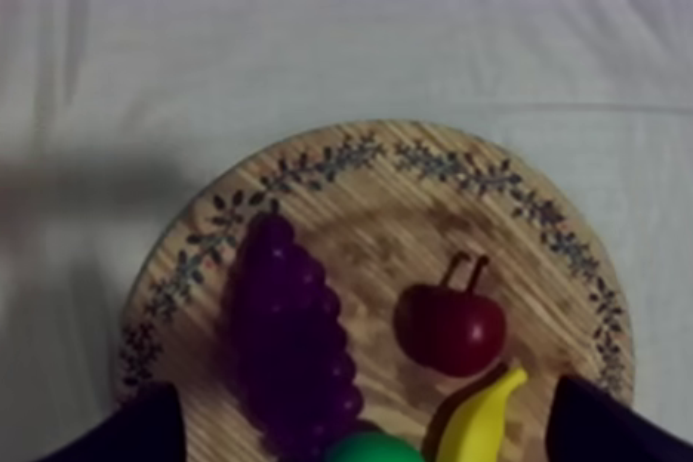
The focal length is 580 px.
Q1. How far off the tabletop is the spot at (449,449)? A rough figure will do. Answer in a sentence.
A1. It's 1 inch up.

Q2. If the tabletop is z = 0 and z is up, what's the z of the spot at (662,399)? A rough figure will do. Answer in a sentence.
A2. Its height is 0 inches.

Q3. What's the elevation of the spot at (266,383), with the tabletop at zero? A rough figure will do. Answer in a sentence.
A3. It's 2 inches up.

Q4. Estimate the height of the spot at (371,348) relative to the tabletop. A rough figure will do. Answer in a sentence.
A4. It's 0 inches up.

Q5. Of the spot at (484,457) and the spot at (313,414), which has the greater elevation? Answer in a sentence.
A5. The spot at (313,414) is higher.

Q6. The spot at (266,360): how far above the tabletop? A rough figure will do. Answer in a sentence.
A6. It's 2 inches up.

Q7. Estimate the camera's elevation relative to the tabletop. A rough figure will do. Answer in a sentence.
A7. It's 12 inches up.

